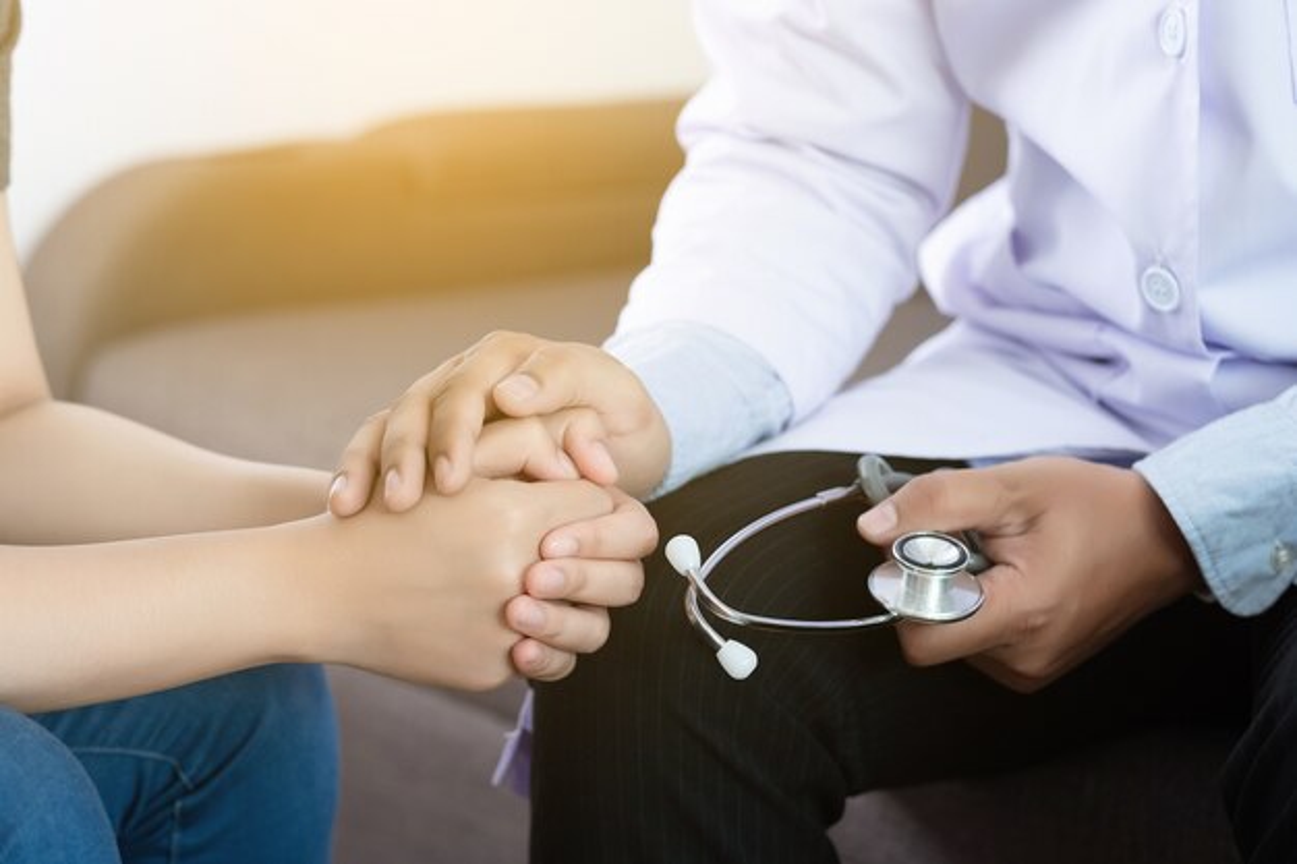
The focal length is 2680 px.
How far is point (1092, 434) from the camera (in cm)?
132.3
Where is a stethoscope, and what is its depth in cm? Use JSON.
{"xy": [891, 583], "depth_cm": 114.2}
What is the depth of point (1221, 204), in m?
1.263
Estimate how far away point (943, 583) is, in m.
1.121
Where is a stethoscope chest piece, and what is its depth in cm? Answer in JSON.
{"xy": [927, 579], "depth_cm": 111.7}
